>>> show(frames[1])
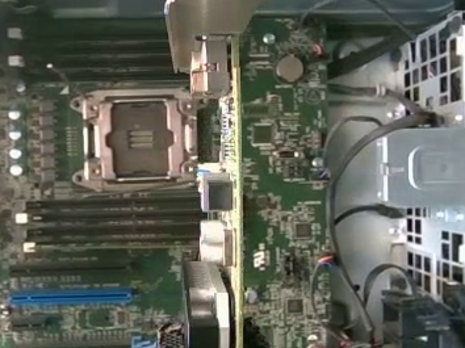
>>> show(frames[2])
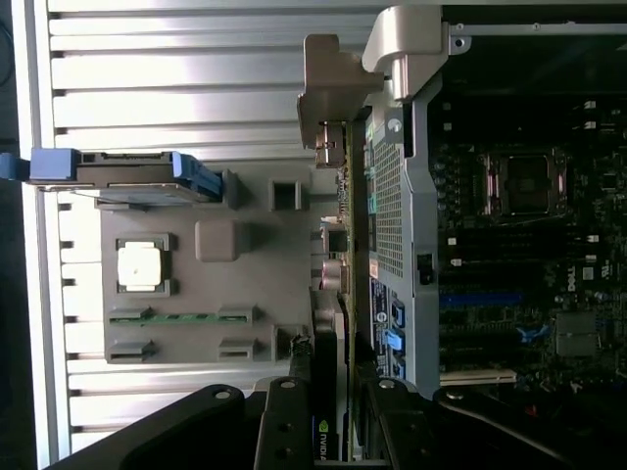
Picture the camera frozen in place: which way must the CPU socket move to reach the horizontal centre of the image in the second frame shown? Left.
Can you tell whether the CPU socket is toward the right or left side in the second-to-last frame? Left.
